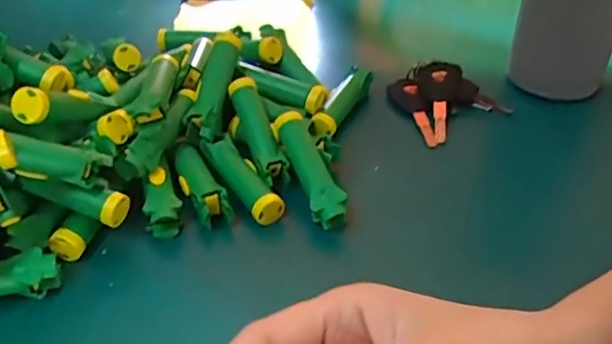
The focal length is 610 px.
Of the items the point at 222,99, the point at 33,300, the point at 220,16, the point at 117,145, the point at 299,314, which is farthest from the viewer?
the point at 220,16

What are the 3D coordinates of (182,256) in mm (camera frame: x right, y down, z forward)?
(-75, 51, 370)

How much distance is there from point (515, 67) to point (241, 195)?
255 millimetres

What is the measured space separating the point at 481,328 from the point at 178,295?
0.212 metres

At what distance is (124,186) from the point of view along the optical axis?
37.6 centimetres

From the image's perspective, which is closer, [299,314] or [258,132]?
[299,314]

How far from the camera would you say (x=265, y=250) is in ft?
1.245

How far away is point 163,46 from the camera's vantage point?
0.535m

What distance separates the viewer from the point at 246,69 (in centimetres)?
44.5

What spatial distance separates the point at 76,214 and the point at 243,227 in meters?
0.098

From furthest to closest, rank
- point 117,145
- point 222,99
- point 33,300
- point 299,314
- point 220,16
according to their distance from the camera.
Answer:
point 220,16, point 222,99, point 117,145, point 33,300, point 299,314

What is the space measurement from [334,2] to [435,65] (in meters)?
0.216

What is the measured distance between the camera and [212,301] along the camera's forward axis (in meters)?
0.367

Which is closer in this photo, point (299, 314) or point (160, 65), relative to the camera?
point (299, 314)

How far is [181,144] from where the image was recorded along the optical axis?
15.86 inches

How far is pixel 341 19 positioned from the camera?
64.6 centimetres

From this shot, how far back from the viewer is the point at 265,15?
63.2 centimetres

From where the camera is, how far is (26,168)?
0.323m

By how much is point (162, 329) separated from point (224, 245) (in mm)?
61

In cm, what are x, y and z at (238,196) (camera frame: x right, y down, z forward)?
(-4.2, 1.5, 38.0)

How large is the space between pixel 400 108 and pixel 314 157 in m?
0.117

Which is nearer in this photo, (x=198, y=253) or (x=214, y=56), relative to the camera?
(x=198, y=253)

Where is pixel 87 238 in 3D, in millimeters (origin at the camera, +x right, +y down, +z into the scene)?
(-124, 38, 348)
